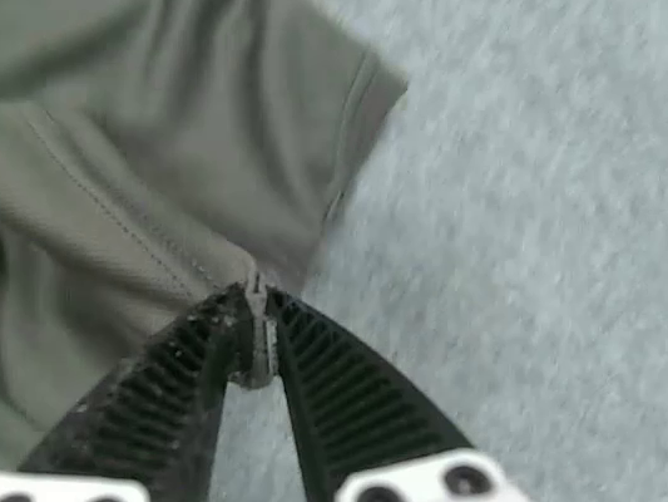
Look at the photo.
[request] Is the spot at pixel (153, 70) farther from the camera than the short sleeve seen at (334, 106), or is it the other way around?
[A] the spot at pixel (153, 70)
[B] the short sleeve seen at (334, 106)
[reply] [B]
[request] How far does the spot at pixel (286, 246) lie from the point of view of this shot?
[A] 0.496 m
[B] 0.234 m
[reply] [B]
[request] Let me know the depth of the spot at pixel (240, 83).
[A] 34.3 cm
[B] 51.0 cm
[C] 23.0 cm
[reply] [C]
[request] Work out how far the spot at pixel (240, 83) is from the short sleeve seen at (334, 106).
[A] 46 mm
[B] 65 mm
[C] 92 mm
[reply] [A]
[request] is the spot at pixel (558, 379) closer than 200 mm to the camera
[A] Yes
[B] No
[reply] [B]
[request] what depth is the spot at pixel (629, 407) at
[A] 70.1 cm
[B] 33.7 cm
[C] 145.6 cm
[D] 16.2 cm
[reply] [B]
